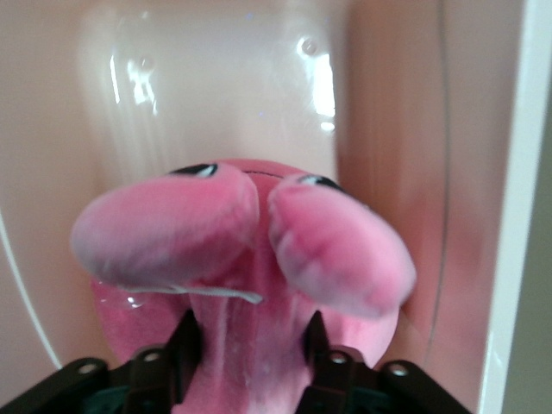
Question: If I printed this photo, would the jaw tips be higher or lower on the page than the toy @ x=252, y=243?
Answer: lower

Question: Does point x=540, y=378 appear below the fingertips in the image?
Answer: yes

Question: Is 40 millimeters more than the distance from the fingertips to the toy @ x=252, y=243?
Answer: no

